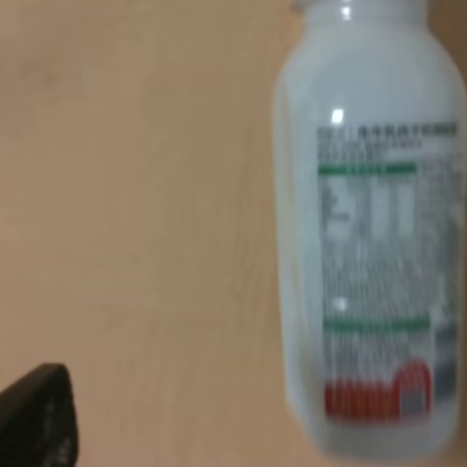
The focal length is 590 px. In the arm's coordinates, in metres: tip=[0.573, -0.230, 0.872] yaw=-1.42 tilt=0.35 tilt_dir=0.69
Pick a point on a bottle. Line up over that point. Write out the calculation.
Bottle: at (371, 101)
Spot straight below the gripper: (312, 318)
Offset right in the picture ≈ 0.014 m
Offset up in the picture ≈ 0.062 m
Picture right, in the arm's axes = (cos(yaw), sin(yaw)) = (cos(-1.42), sin(-1.42)) = (0.150, -0.989)
Picture up, in the arm's axes = (-sin(yaw), cos(yaw)) = (0.989, 0.150)
Move = offset right × picture right + offset up × picture up = 0.014 × (0.150, -0.989) + 0.062 × (0.989, 0.150) = (0.063, -0.005) m
Goal = tip + move = (0.573, -0.230) + (0.063, -0.005) = (0.636, -0.235) m
Distance to move = √(0.063² + (-0.005)²) = 0.063 m
Lined up before the move (within 0.02 m)? 0.063 ≥ 0.02, so no
